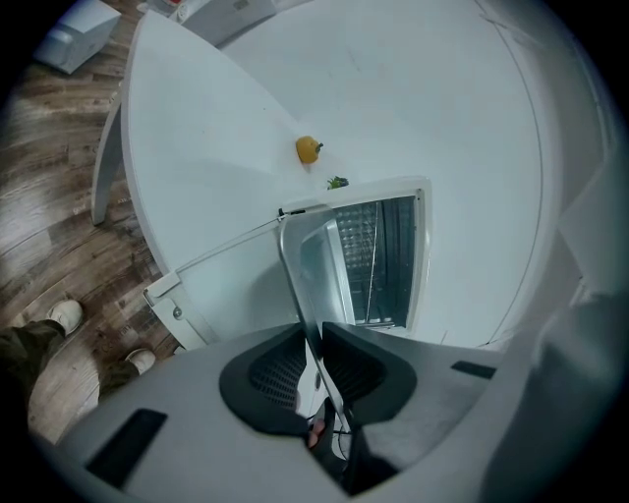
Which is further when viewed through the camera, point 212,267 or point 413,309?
point 413,309

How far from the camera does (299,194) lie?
1.372 ft

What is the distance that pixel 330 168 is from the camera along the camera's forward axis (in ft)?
1.802

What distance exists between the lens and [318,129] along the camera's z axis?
491 millimetres

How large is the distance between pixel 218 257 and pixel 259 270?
7.0cm

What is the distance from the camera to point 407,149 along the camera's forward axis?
0.453 metres

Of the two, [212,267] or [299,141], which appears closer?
[212,267]

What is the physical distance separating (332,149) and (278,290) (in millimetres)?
562

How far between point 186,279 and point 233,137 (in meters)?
0.202

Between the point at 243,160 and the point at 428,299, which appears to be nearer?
the point at 243,160

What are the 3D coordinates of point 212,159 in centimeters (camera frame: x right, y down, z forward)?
(-11.7, -10.8, 13.8)

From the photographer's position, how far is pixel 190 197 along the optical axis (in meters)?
0.113

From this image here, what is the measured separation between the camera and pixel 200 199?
12.4 centimetres

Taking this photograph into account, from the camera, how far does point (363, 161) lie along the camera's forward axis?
51.2 cm

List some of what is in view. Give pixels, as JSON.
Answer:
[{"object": "wire rack", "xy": [363, 258]}]

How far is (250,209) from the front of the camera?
0.201 meters

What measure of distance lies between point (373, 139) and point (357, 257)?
0.467m

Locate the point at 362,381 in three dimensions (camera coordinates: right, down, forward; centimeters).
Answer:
(2.8, 7.3, 6.5)
